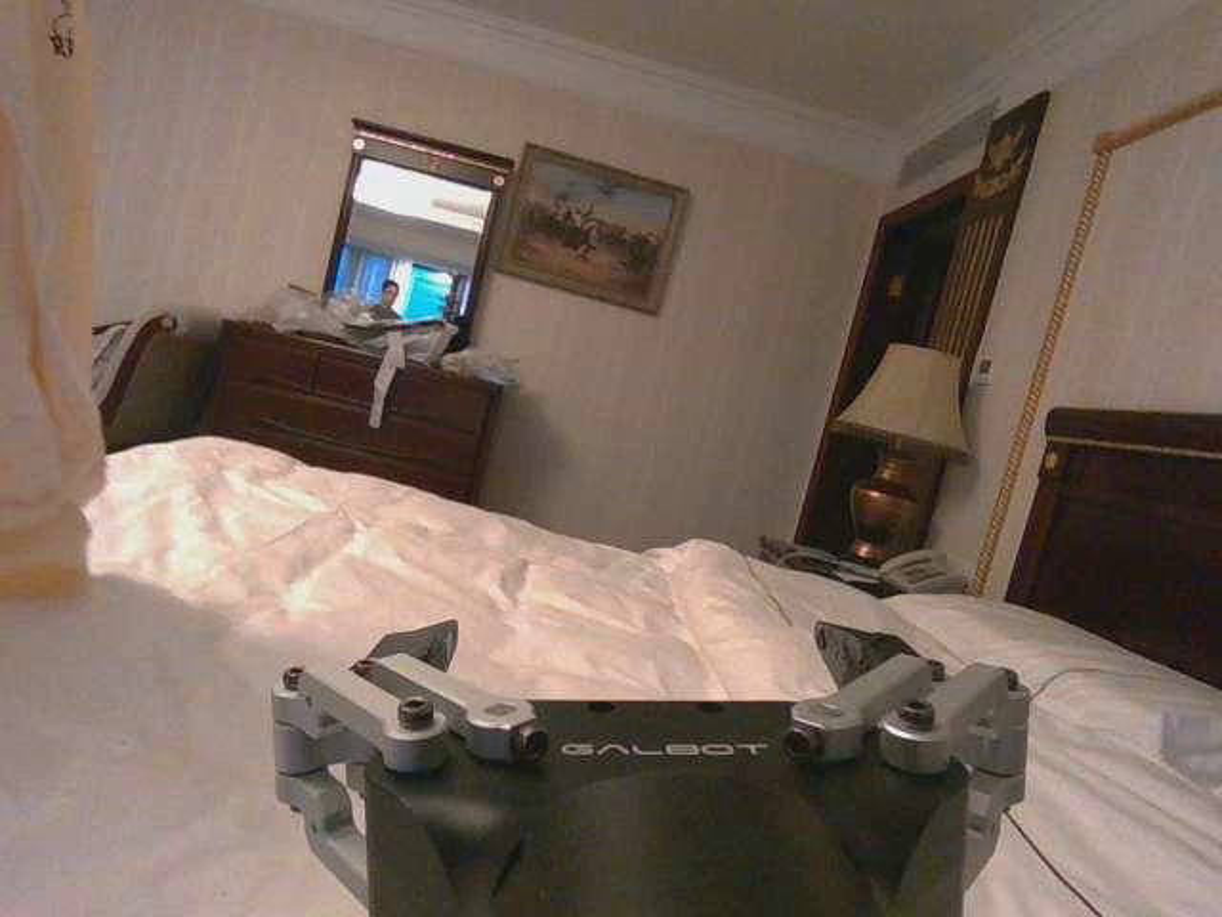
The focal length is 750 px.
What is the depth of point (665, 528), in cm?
381.4
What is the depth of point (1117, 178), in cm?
207.9
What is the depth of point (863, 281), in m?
3.713
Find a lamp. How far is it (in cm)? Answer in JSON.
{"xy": [905, 409], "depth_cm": 234.1}
